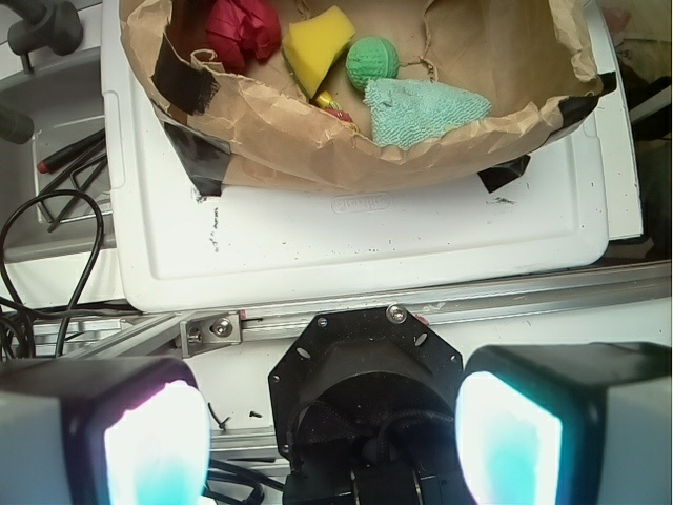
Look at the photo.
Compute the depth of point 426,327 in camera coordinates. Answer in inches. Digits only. 10.8
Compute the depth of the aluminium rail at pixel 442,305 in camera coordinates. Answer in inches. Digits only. 11.2
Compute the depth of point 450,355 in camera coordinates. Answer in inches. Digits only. 10.8
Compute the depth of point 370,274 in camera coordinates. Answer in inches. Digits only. 11.3
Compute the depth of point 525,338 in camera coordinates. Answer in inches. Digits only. 11.3
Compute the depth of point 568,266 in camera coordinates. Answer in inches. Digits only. 11.0
